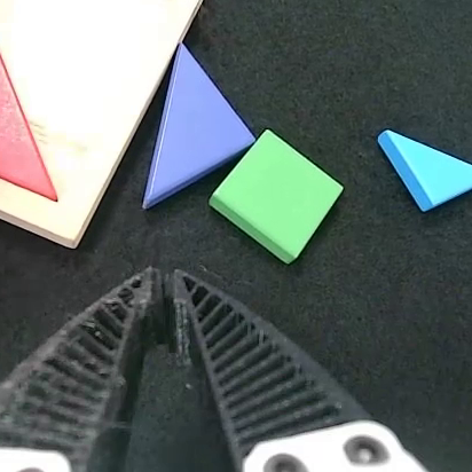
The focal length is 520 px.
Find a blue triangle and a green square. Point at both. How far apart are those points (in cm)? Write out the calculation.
Blue triangle: pixel (429, 170), depth ≈ 19.9 cm
Green square: pixel (278, 194), depth ≈ 17.9 cm
Gap in the image plane ≈ 6.1 cm
Depth gap = 19.9 − 17.9 = 2.0 cm
Total distance = √(gap in the image plane² + depth gap²) = √(6.1² + 2.0²) = 6.4 cm
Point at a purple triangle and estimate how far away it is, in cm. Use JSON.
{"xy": [190, 128], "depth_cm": 18.2}
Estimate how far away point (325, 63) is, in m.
0.21
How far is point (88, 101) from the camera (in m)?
0.18
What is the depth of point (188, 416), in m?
0.16
